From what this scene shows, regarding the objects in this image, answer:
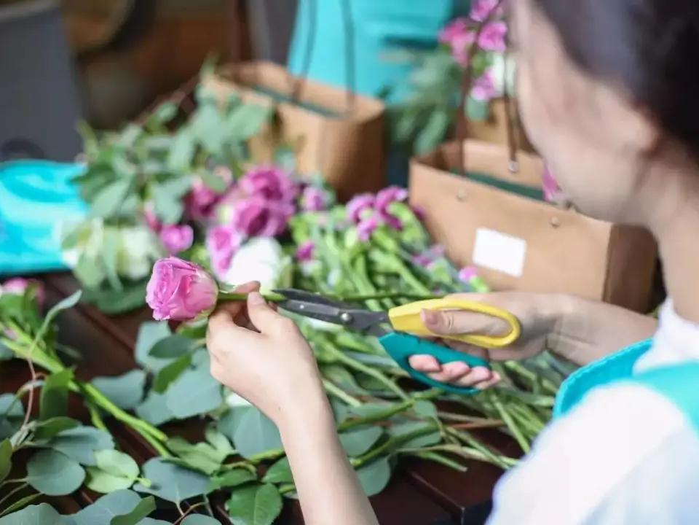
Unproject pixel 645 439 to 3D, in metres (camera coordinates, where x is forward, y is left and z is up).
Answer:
(0.43, -0.16, -0.09)

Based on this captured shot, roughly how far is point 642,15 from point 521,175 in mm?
600

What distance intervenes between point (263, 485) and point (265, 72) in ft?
2.95

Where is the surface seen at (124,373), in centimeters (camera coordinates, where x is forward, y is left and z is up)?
(83, 23, -11)

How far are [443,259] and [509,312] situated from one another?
247 mm

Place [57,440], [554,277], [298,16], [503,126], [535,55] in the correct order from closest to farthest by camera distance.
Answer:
1. [535,55]
2. [57,440]
3. [554,277]
4. [503,126]
5. [298,16]

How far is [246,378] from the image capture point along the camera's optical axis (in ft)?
1.95

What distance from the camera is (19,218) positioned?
3.72 ft

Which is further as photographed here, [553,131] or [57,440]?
[57,440]

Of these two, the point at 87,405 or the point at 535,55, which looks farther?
the point at 87,405

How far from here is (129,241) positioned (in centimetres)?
101

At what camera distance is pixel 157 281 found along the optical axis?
1.96 feet

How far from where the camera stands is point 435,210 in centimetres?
100

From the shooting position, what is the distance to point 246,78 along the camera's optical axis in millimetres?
1394

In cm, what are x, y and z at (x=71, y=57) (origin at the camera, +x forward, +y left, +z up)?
(161, 55, 41)

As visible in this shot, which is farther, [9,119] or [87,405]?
[9,119]

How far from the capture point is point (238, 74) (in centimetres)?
139

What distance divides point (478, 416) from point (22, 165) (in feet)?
2.73

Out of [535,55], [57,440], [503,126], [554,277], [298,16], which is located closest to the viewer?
[535,55]

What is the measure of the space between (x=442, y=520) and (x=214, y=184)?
1.89 ft

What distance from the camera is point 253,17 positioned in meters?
1.93

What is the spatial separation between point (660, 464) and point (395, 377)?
0.39 metres

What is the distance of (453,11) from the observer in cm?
134
